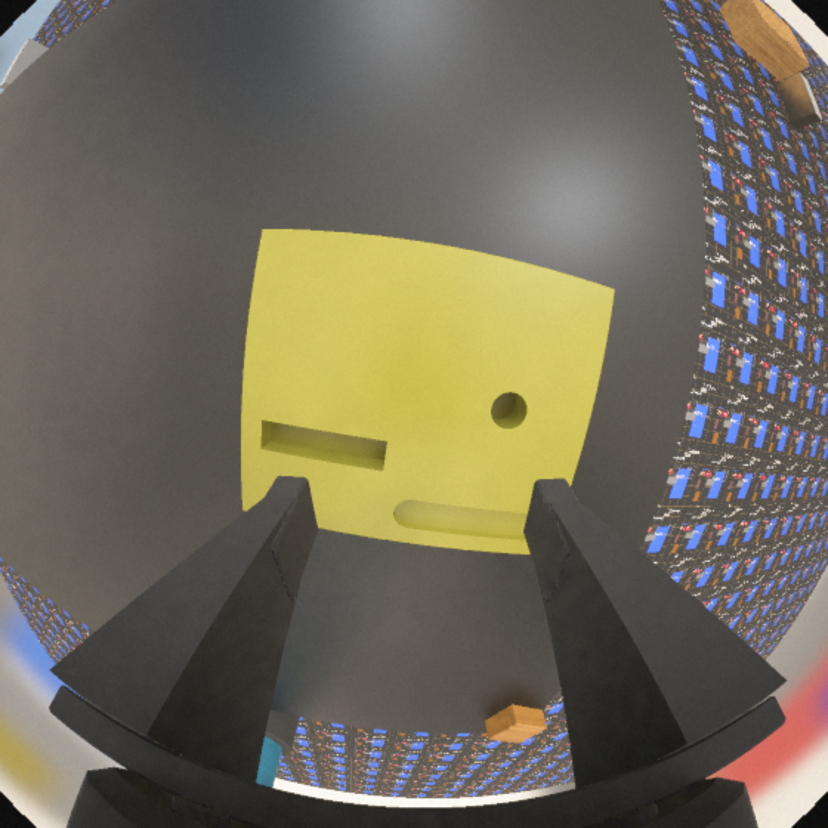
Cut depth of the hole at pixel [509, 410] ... 1.7 cm
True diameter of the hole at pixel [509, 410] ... 1.5 cm
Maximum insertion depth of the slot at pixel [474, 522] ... 0.4 cm
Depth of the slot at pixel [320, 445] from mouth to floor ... 1.3 cm
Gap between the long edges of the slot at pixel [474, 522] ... 1.5 cm
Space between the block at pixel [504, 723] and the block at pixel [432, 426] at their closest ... 19.8 cm
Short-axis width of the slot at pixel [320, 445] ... 1.3 cm
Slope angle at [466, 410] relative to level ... 0 degrees
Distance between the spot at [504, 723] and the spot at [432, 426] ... 28.4 cm
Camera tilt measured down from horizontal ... 77 degrees
